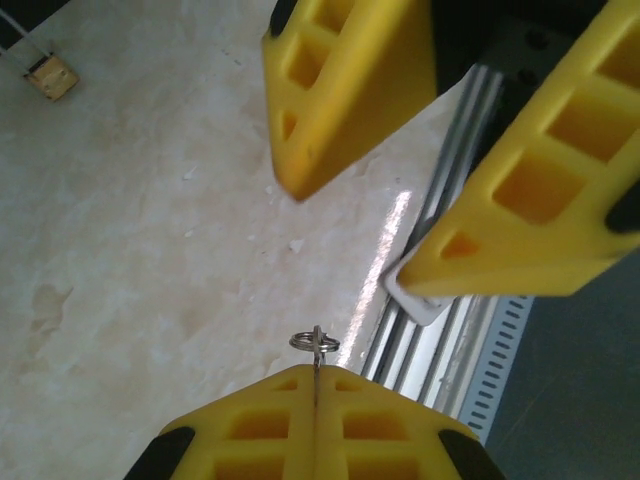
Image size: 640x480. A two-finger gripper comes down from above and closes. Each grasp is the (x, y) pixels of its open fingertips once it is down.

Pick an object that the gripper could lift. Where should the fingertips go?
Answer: [[49, 107], [65, 57]]

